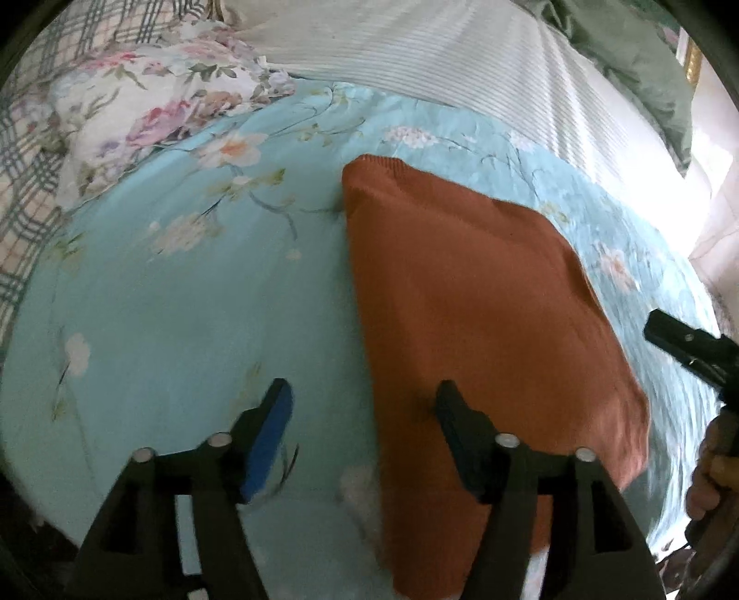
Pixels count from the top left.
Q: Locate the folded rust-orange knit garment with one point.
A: [466, 322]
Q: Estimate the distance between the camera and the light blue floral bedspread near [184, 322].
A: 162 mm
